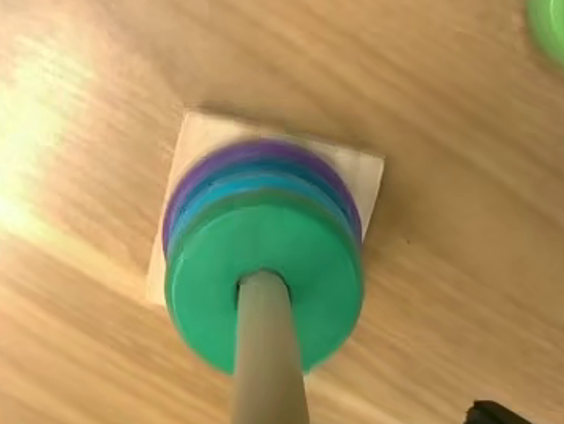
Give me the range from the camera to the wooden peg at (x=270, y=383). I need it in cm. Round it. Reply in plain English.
The camera is separated from the wooden peg at (x=270, y=383) by 11 cm.
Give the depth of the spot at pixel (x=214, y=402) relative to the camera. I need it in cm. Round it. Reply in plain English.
The z-distance from the camera to the spot at pixel (x=214, y=402) is 29 cm.
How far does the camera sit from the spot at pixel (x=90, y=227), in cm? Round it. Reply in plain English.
Measured from the camera, the spot at pixel (x=90, y=227) is 27 cm away.
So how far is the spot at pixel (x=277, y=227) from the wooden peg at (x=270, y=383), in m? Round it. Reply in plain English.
Measured point to point, the spot at pixel (x=277, y=227) and the wooden peg at (x=270, y=383) are 0.07 m apart.
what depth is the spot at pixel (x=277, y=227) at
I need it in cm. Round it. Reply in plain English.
The distance from the camera to the spot at pixel (x=277, y=227) is 17 cm.
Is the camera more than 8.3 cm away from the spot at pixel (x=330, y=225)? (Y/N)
Y
